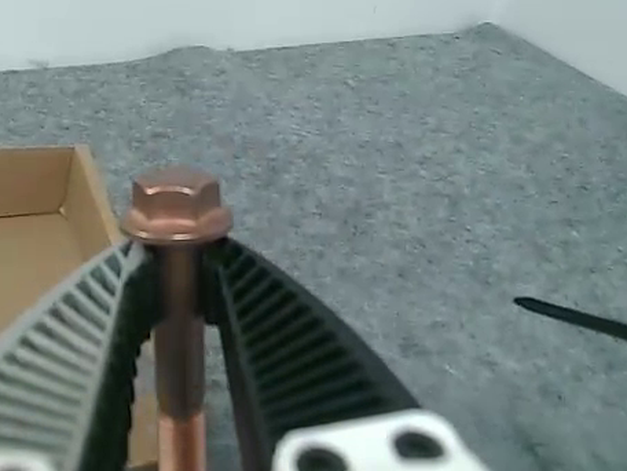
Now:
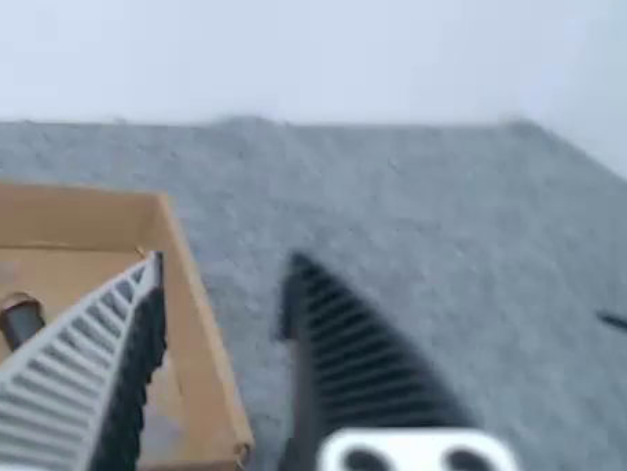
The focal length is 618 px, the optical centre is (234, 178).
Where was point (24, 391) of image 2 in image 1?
on the gripper
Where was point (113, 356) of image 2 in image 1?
on the gripper
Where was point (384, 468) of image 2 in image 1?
on the gripper
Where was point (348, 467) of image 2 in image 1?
on the gripper
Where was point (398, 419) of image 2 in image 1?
on the gripper
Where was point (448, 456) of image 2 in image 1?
on the gripper
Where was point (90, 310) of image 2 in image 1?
on the gripper
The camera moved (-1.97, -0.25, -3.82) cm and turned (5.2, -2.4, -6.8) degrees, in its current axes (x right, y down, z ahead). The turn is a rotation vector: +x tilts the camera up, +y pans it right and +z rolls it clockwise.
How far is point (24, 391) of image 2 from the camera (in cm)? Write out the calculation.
Same point in image 1: it moves with the camera, so can't triangulate
Depth by eye ≈ 7.9 cm
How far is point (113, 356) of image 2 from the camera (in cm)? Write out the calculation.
Same point in image 1: it moves with the camera, so can't triangulate
Depth by eye ≈ 8.8 cm
